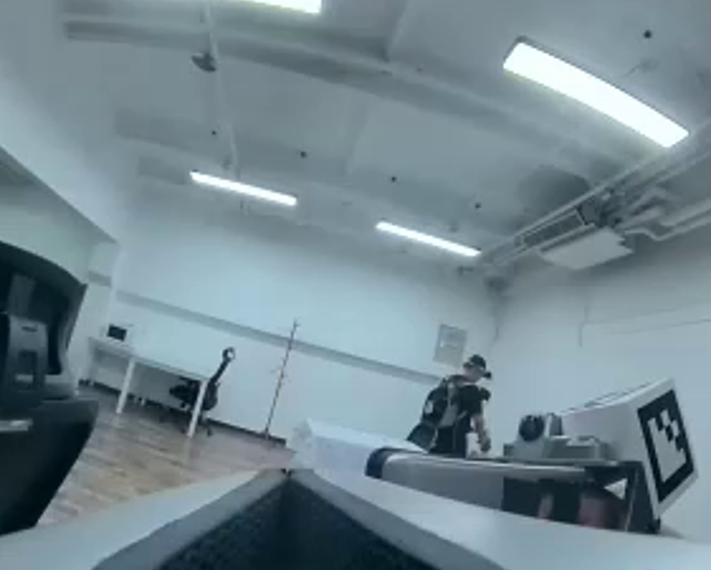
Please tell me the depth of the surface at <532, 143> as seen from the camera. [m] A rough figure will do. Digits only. 3.34
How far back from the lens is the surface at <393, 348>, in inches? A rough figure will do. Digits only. 225
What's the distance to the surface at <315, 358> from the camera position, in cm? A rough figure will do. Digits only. 544
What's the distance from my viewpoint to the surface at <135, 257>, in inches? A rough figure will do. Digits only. 199
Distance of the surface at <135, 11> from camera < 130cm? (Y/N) N
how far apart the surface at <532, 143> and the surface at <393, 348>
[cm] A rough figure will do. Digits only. 342
